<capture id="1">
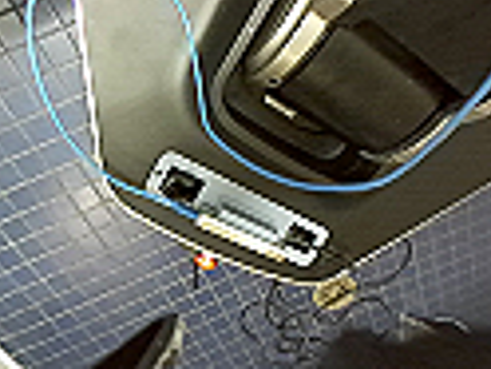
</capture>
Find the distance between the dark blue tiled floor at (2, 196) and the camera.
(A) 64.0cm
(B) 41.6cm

(A)

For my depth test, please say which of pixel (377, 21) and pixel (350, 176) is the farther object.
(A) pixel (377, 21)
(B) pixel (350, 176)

(B)

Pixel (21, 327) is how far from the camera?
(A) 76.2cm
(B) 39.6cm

(A)

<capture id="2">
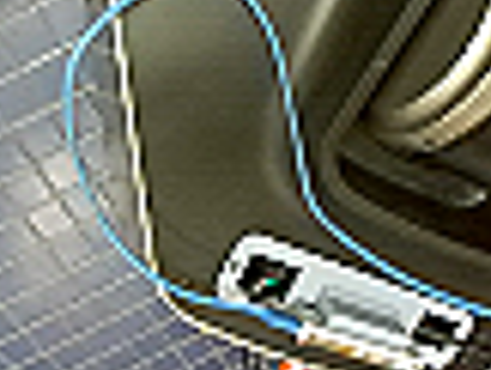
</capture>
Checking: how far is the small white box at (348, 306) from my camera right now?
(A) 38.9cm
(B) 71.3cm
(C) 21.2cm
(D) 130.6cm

(A)

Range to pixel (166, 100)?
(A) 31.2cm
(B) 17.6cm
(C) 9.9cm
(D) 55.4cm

(A)

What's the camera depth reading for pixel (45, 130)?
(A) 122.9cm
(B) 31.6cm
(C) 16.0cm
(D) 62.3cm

(D)

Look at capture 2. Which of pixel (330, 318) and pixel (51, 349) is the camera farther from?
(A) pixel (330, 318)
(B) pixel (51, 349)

(B)

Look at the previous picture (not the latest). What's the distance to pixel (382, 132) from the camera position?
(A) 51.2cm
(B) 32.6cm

(B)

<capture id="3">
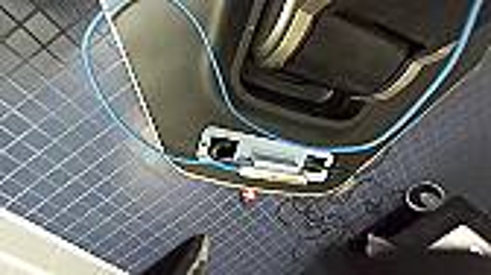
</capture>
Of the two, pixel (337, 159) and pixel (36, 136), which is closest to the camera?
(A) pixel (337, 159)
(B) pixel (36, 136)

(A)

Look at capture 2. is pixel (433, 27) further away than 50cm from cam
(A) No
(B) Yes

(A)

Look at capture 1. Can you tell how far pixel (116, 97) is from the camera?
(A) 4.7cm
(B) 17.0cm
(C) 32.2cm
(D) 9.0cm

(C)

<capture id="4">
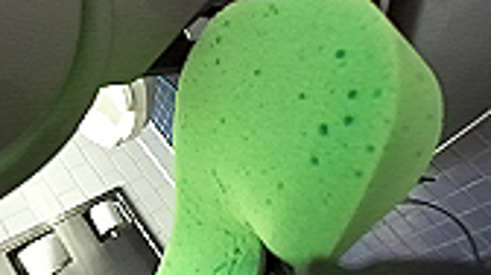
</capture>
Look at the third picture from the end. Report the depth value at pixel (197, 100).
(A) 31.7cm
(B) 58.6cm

(A)

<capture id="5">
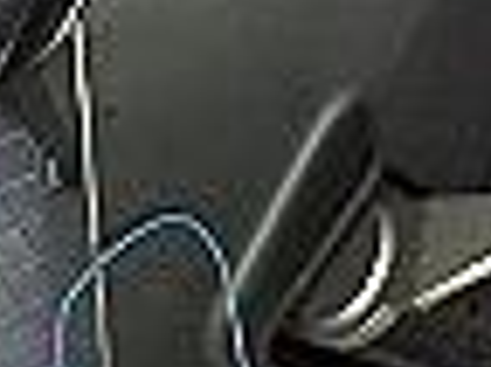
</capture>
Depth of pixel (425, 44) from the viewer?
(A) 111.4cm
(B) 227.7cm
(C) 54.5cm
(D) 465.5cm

(C)

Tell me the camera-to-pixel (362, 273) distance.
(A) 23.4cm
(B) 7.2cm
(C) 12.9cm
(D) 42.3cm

(D)

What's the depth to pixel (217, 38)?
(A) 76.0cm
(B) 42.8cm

(B)

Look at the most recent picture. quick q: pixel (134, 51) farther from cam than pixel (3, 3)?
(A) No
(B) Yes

(A)

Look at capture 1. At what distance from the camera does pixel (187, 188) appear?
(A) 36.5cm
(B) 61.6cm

(A)

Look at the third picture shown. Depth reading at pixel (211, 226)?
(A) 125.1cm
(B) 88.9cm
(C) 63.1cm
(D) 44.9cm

(B)

